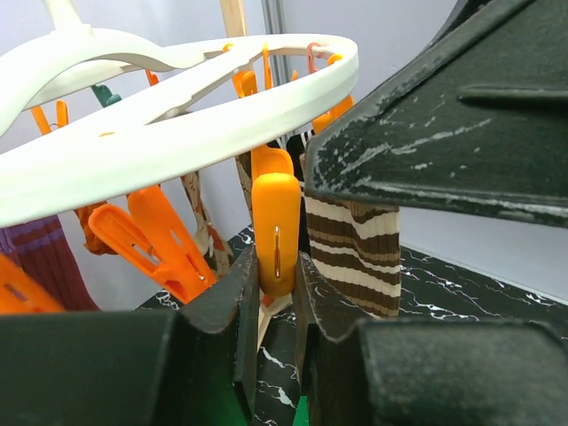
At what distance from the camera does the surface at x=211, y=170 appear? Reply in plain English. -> The camera is separated from the surface at x=211, y=170 by 0.716 meters.
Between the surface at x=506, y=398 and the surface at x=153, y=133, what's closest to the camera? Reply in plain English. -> The surface at x=506, y=398 and the surface at x=153, y=133 differ in depth, and the closer of them is the surface at x=506, y=398.
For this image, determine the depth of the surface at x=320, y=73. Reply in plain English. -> The camera sees the surface at x=320, y=73 at a depth of 0.134 meters.
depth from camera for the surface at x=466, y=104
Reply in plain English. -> The estimated depth of the surface at x=466, y=104 from the camera is 0.066 meters.
